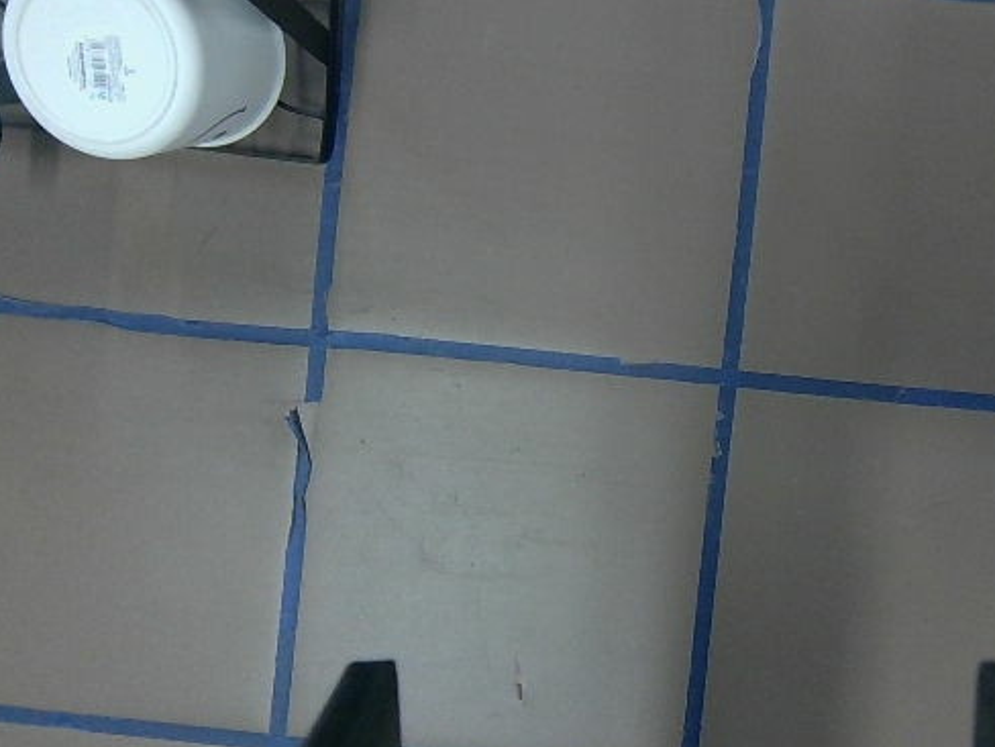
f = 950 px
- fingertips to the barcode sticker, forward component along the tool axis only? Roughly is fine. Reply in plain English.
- About 25cm, forward only.
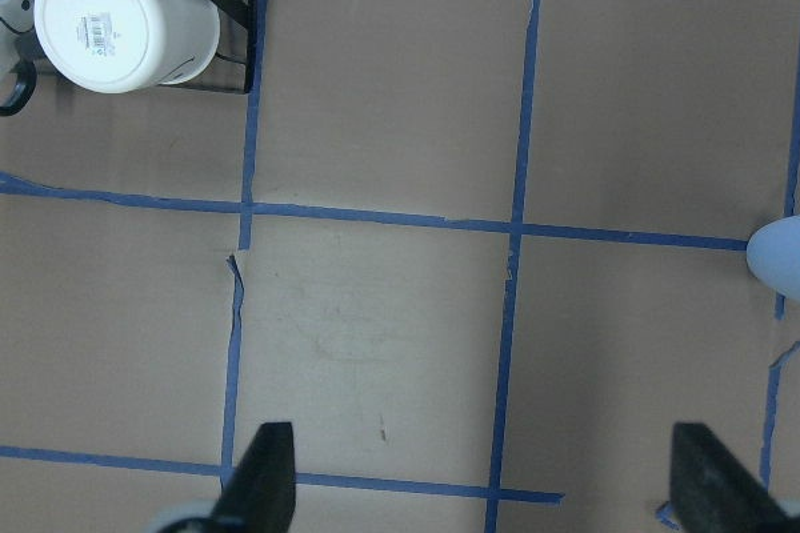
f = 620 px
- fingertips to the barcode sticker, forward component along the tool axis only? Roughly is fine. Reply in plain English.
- About 25cm, forward only.
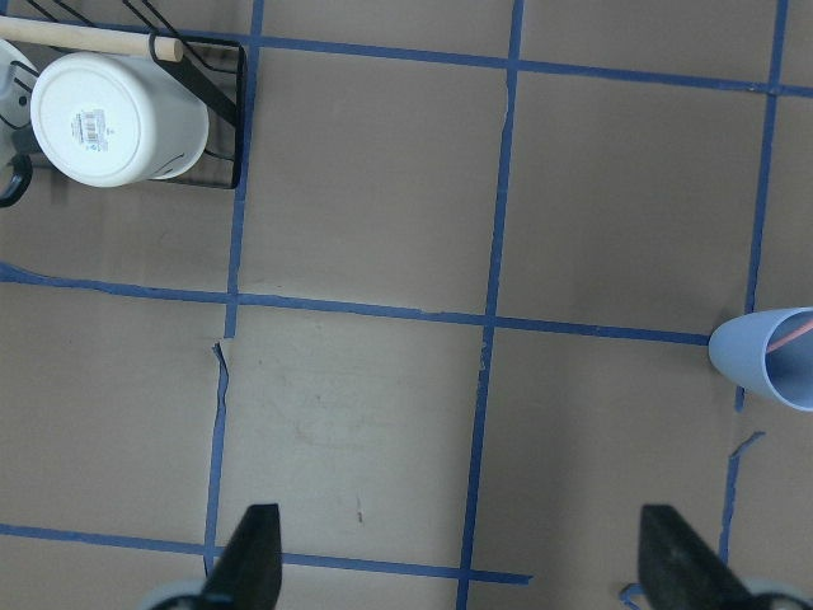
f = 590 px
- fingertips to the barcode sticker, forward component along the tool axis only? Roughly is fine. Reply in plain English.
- About 25cm, forward only.
